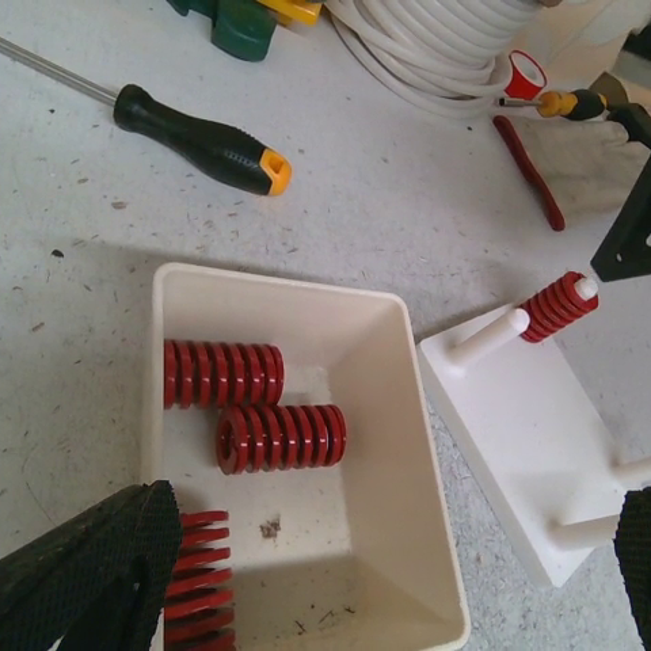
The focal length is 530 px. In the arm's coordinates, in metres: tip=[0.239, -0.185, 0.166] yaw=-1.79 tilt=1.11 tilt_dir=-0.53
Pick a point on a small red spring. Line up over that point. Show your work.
Small red spring: pixel (261, 437)
Where the gripper would land: (216, 591)
Gap right in the image ≈ 0.006 m
Gap up in the image ≈ 0.059 m
Image right, in the arm's axes = (cos(yaw), sin(yaw)) = (cos(-1.79), sin(-1.79)) = (-0.217, -0.976)
Image up, in the arm's axes = (-sin(yaw), cos(yaw)) = (0.976, -0.217)
Move = gap right × image right + gap up × image up = 0.006 × (-0.217, -0.976) + 0.059 × (0.976, -0.217) = (0.056, -0.019) m
Goal = tip + move = (0.239, -0.185) + (0.056, -0.019) = (0.295, -0.204) m
Distance to move = √(0.056² + (-0.019)²) = 0.059 m
Lined up before the move (within 0.02 m)? 0.059 ≥ 0.02, so no
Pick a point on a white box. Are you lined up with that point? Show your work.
White box: pixel (360, 573)
Where the gripper would land: (216, 591)
Gap right in the image ≈ 0.071 m
Gap up in the image ≈ 0.015 m
Image right, in the arm's axes = (cos(yaw), sin(yaw)) = (cos(-1.79), sin(-1.79)) = (-0.217, -0.976)
Image up, in the arm's axes = (-sin(yaw), cos(yaw)) = (0.976, -0.217)
Move = gap right × image right + gap up × image up = 0.071 × (-0.217, -0.976) + 0.015 × (0.976, -0.217) = (-0.001, -0.073) m
Goal = tip + move = (0.239, -0.185) + (-0.001, -0.073) = (0.238, -0.258) m
Distance to move = √((-0.001)² + (-0.073)²) = 0.073 m
Lined up (within 0.02 m)? 0.073 ≥ 0.02, so no
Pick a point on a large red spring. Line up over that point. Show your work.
Large red spring: pixel (568, 299)
Where the gripper would land: (216, 591)
Gap right in the image ≈ 0.179 m
Gap up in the image ≈ 0.176 m
Image right, in the arm's axes = (cos(yaw), sin(yaw)) = (cos(-1.79), sin(-1.79)) = (-0.217, -0.976)
Image up, in the arm's axes = (-sin(yaw), cos(yaw)) = (0.976, -0.217)
Move = gap right × image right + gap up × image up = 0.179 × (-0.217, -0.976) + 0.176 × (0.976, -0.217) = (0.133, -0.213) m
Goal = tip + move = (0.239, -0.185) + (0.133, -0.213) = (0.372, -0.398) m
Distance to move = √(0.133² + (-0.213)²) = 0.251 m
Lined up before the move (within 0.02 m)? 0.251 ≥ 0.02, so no
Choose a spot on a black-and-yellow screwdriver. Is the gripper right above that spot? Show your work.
Black-and-yellow screwdriver: pixel (221, 149)
Where the gripper would land: (216, 591)
Gap right in the image ≈ -0.039 m
Gap up in the image ≈ 0.217 m
Image right, in the arm's axes = (cos(yaw), sin(yaw)) = (cos(-1.79), sin(-1.79)) = (-0.217, -0.976)
Image up, in the arm's axes = (-sin(yaw), cos(yaw)) = (0.976, -0.217)
Move = gap right × image right + gap up × image up = -0.039 × (-0.217, -0.976) + 0.217 × (0.976, -0.217) = (0.220, -0.009) m
Goal = tip + move = (0.239, -0.185) + (0.220, -0.009) = (0.459, -0.194) m
Distance to move = √(0.220² + (-0.009)²) = 0.220 m
Lined up (within 0.02 m)? 0.220 ≥ 0.02, so no
